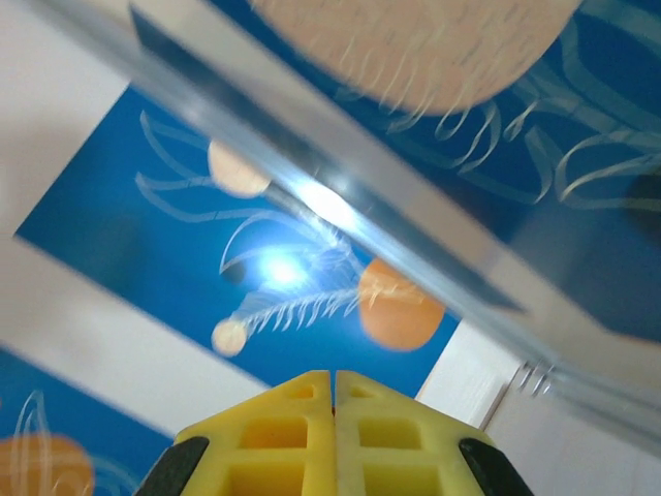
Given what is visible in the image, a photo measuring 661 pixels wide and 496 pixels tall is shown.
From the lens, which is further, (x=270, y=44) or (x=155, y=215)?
(x=155, y=215)

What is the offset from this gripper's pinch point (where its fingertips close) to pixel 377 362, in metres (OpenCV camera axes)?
(0.076, 0.147, 0.548)

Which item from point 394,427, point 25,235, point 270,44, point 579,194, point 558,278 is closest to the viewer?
point 394,427

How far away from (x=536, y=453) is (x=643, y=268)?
0.40 metres

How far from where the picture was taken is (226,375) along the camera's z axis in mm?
586

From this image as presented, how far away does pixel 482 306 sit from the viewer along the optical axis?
645 millimetres

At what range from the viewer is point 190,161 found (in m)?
0.57

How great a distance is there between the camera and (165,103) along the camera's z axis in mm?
555

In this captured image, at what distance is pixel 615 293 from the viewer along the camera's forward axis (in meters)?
0.35

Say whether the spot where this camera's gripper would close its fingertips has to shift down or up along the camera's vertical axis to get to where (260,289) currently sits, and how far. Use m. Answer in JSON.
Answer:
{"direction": "down", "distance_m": 0.028}

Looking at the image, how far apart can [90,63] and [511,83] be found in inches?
21.71

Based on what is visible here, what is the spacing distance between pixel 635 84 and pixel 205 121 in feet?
1.62

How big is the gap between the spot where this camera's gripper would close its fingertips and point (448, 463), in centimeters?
3.9

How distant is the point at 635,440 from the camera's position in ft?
1.57

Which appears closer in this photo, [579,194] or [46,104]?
[579,194]

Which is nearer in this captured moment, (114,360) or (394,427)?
(394,427)

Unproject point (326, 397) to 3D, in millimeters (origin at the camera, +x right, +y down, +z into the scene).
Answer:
(0, 29, 78)

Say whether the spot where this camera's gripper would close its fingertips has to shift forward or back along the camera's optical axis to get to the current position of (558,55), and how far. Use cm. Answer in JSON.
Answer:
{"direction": "forward", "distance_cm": 8.9}

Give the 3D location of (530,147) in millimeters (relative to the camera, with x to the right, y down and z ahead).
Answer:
(125, -62, 250)

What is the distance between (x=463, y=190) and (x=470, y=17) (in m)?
0.18

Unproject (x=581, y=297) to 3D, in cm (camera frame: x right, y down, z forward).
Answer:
(25.3, 4.9, 40.2)

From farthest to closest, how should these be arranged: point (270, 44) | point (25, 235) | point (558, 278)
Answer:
1. point (25, 235)
2. point (558, 278)
3. point (270, 44)

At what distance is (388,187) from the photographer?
45.2cm

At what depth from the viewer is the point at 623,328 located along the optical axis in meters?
0.41

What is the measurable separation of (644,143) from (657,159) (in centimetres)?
1.2

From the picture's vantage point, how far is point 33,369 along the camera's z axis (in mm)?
527

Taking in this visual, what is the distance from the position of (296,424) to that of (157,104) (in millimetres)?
585
